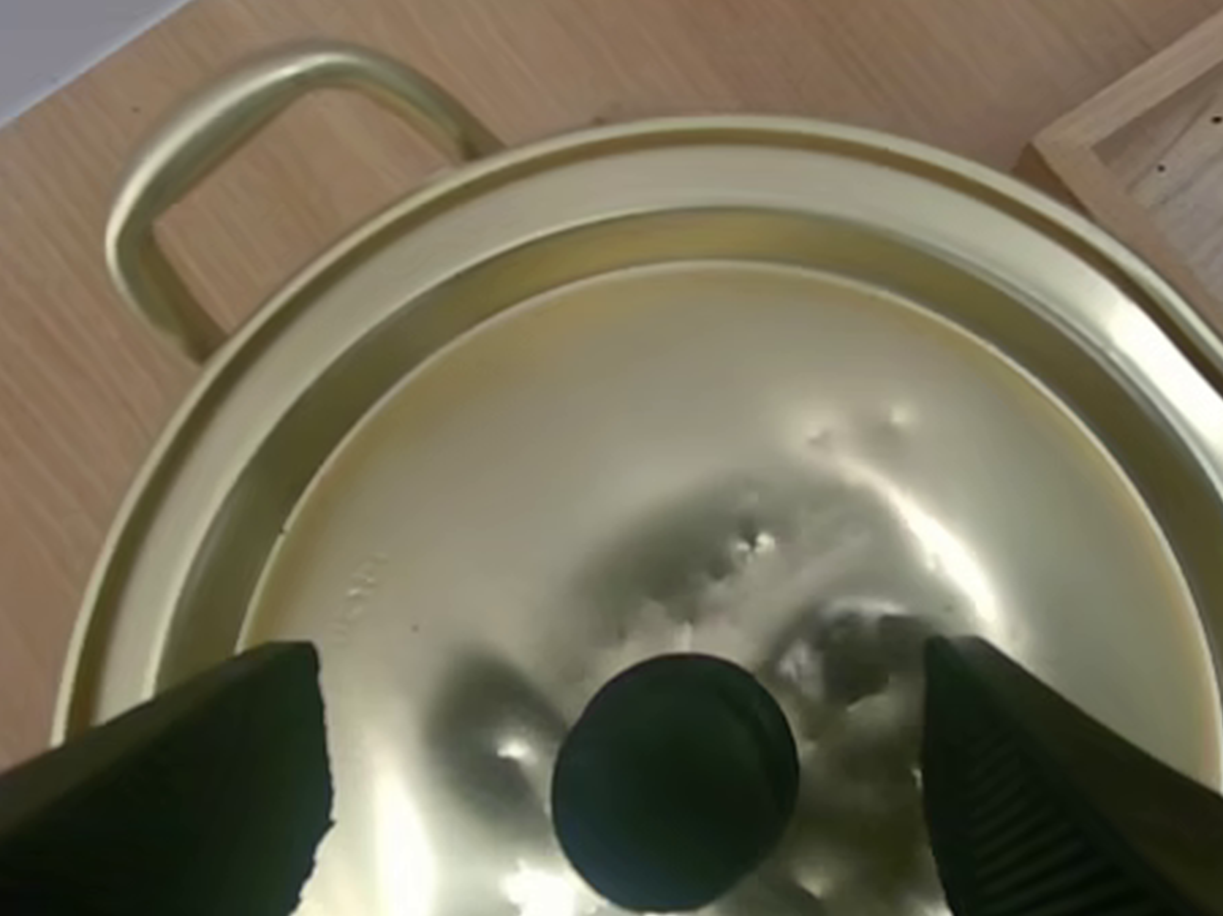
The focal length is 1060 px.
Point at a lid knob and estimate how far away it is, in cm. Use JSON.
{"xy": [675, 784], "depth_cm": 10.9}
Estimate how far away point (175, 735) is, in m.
0.09
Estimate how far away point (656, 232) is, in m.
0.15
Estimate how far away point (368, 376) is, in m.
0.14
